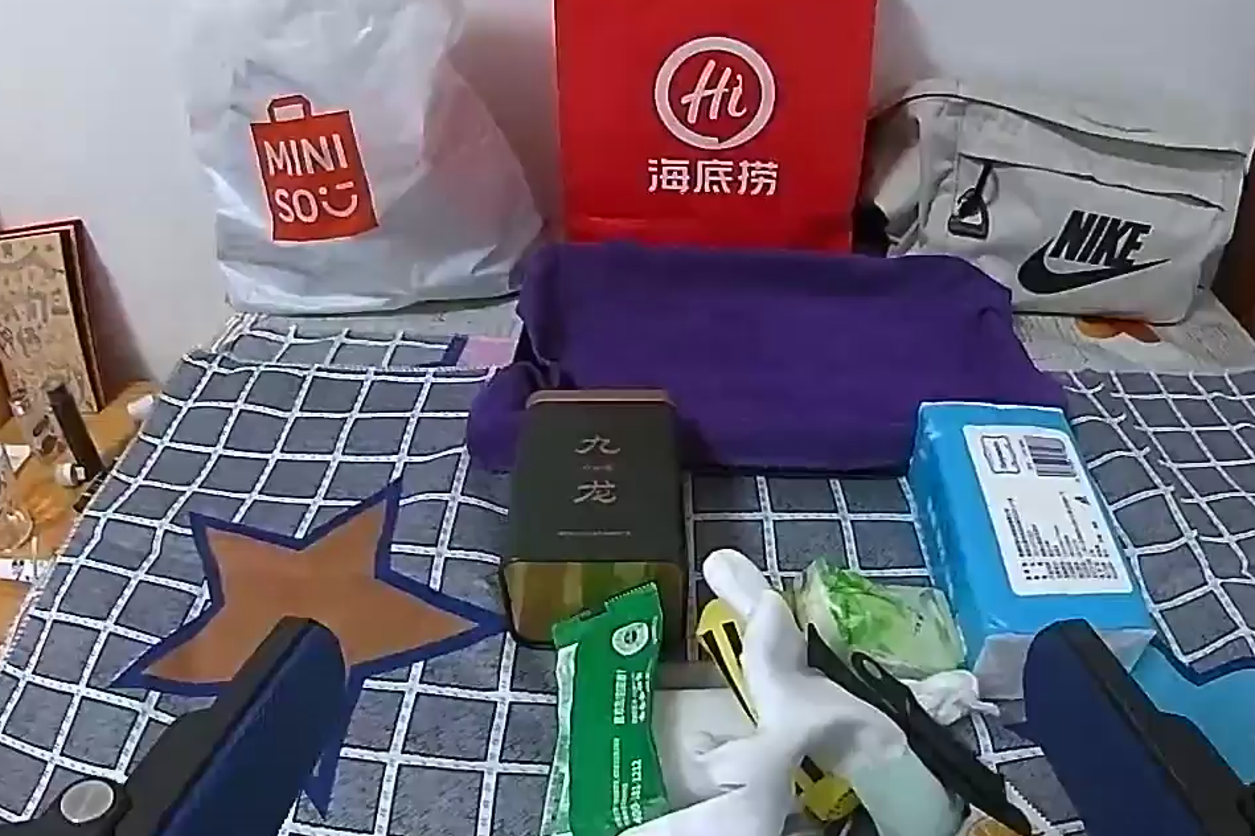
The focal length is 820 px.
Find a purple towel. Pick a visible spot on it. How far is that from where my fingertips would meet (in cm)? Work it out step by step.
Where the fingertips would meet: pixel (685, 606), depth ≈ 13.1 cm
Purple towel: pixel (791, 361), depth ≈ 55.2 cm
Ahead = object depth − fingertip depth = 55.2 − 13.1 = 42.1 cm
Right of the fingertips ≈ 7.2 cm
Down from the fingertips ≈ -5.7 cm
Total distance = √(ahead² + right² + down²) = √(42.1² + 7.2² + (-5.7)²) = 43.1 cm
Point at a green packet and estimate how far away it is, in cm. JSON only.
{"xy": [607, 779], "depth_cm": 27.5}
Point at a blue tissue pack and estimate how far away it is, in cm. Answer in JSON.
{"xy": [1026, 552], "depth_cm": 34.4}
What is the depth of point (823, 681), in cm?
26.7
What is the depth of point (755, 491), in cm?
45.2
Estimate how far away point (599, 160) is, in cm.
58.6
